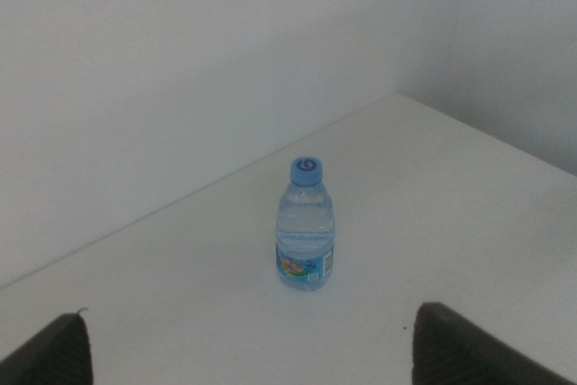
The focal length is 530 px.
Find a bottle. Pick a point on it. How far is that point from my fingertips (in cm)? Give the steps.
Where the fingertips would meet: pixel (257, 340), depth ~ 11.9 cm
Bottle: pixel (307, 212), depth ~ 51.9 cm
Ahead = object depth - fingertip depth = 51.9 - 11.9 = 40.0 cm
Right of the fingertips ~ 6.1 cm
Down from the fingertips ~ -2.9 cm
Straight-line distance = sqrt(ahead**2 + right**2 + down**2) = sqrt(40.0**2 + 6.1**2 + (-2.9)**2) = 40.6 cm
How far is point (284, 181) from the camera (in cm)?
75.8
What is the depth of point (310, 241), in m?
0.538
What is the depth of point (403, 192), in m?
0.717
